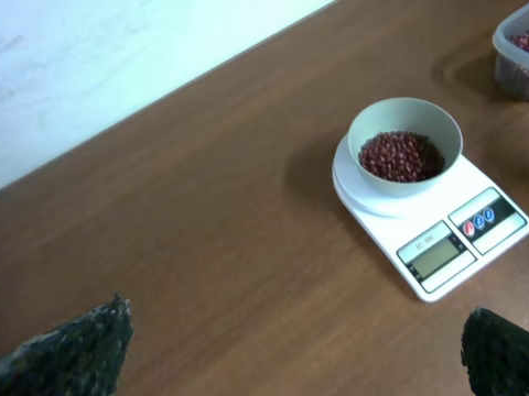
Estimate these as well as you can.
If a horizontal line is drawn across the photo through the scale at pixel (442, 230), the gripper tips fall below it.
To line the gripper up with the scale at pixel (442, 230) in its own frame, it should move 15.5 cm right and 13.4 cm down.
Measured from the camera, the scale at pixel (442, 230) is 39.6 cm away.
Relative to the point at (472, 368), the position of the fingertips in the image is higher.
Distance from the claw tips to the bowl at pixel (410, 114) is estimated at 37.8 cm.
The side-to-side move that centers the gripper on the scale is 15.5 cm right.
